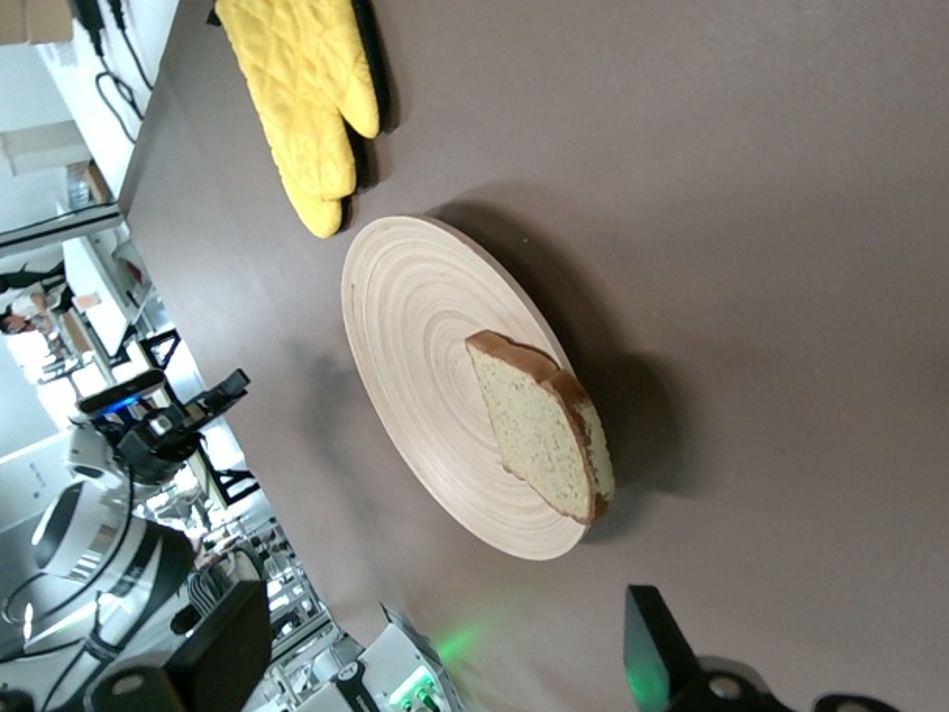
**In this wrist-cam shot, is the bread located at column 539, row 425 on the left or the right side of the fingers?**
right

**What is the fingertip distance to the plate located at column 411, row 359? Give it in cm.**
39.7

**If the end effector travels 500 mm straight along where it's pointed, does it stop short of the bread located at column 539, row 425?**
nope

